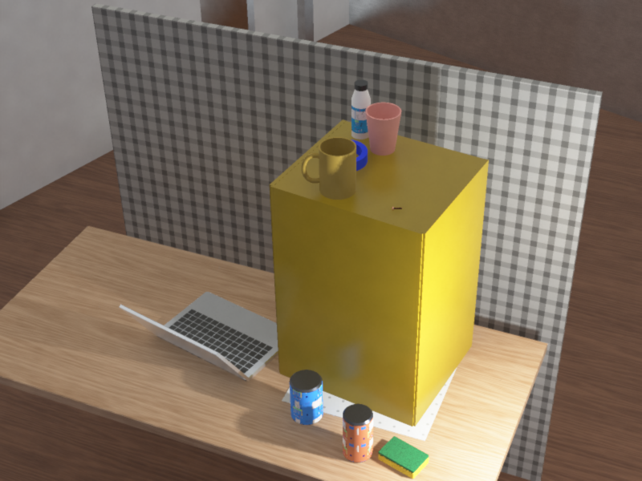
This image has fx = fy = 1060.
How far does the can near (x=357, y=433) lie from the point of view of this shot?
227 centimeters
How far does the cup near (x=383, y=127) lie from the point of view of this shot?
228 centimeters
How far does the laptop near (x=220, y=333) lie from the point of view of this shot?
266 centimeters
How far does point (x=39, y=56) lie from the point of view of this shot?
428 centimeters
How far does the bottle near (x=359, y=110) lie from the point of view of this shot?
235 centimeters
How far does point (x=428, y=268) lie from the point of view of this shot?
217 centimeters
